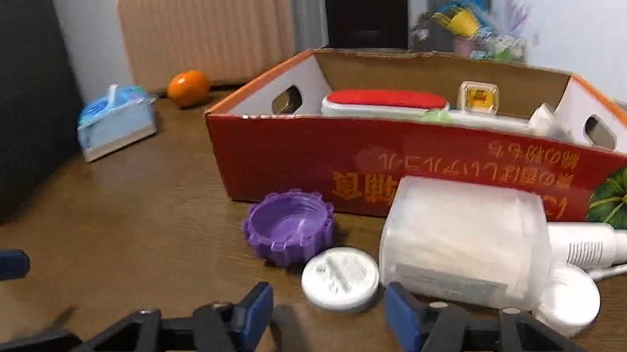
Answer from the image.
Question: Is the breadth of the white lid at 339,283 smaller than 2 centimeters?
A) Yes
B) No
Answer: B)

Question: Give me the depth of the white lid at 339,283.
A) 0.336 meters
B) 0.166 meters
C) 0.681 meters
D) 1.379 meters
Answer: B)

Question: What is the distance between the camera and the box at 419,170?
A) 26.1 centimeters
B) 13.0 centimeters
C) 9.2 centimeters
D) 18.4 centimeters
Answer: D)

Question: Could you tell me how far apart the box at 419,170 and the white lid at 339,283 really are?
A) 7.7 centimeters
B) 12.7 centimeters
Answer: A)

